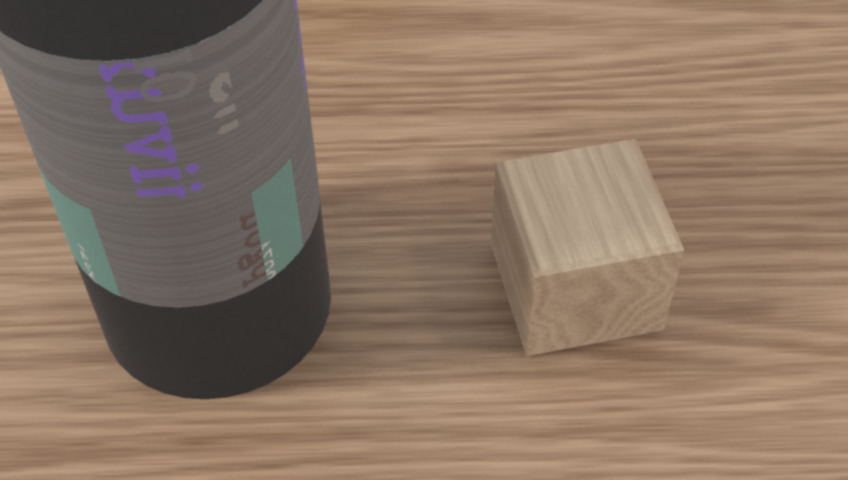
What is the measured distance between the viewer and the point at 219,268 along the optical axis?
26.7 cm

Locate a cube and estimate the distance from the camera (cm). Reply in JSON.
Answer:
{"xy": [583, 246], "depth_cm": 28.9}

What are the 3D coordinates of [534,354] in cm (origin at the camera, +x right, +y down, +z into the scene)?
(2.8, 2.9, 31.2)

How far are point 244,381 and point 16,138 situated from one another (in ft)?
0.376

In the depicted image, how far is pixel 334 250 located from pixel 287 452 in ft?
0.202

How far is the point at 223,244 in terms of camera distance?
262 mm

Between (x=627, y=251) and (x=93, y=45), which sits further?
(x=627, y=251)

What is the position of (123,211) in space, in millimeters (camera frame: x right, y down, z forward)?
(-61, -6, 250)

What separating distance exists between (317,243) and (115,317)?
0.164ft

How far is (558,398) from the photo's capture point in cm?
30.6

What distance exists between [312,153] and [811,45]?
0.600 ft

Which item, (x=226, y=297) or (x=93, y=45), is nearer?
(x=93, y=45)

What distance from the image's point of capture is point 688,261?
1.088ft

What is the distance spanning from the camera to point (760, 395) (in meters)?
0.306

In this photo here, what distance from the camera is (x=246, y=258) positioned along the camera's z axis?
10.60 inches

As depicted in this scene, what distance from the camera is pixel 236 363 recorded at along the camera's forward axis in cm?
29.7

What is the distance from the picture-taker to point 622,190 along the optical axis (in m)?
0.300

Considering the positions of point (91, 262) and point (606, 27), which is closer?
point (91, 262)
